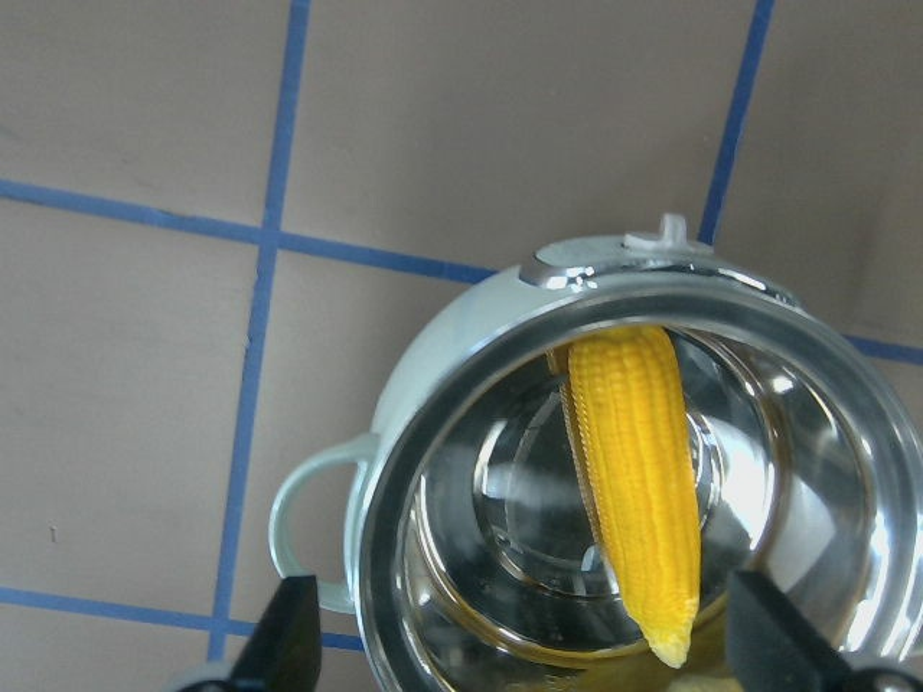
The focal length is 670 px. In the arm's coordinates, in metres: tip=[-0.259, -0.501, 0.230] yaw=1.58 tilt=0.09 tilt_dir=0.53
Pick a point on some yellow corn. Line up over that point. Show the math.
Yellow corn: pixel (623, 389)
Spot straight below the gripper: (468, 373)
Offset right in the picture ≈ 0.064 m
Offset up in the picture ≈ 0.014 m (measured in the arm's xy plane; from this camera angle, the point appears below the landing spot)
Picture right, in the arm's axes = (cos(yaw), sin(yaw)) = (cos(1.58), sin(1.58)) = (-0.009, 1.000)
Picture up, in the arm's axes = (-sin(yaw), cos(yaw)) = (-1.000, -0.009)
Move = offset right × picture right + offset up × picture up = 0.064 × (-0.009, 1.000) + 0.014 × (-1.000, -0.009) = (-0.015, 0.064) m
New position = tip + move = (-0.259, -0.501) + (-0.015, 0.064) = (-0.274, -0.437) m
Length of the move = √((-0.015)² + 0.064²) = 0.066 m
Lined up before moving (within 0.02 m)? 0.066 ≥ 0.02, so no
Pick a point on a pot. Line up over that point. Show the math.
Pot: pixel (476, 587)
Spot straight below the gripper: (468, 373)
Offset right in the picture ≈ 0.001 m
Offset up in the picture ≈ -0.103 m
Picture right, in the arm's axes = (cos(yaw), sin(yaw)) = (cos(1.58), sin(1.58)) = (-0.009, 1.000)
Picture up, in the arm's axes = (-sin(yaw), cos(yaw)) = (-1.000, -0.009)
Move = offset right × picture right + offset up × picture up = 0.001 × (-0.009, 1.000) + (-0.103) × (-1.000, -0.009) = (0.103, 0.002) m
New position = tip + move = (-0.259, -0.501) + (0.103, 0.002) = (-0.156, -0.499) m
Length of the move = √(0.103² + 0.002²) = 0.103 m
Lined up before moving (within 0.02 m)? 0.103 ≥ 0.02, so no
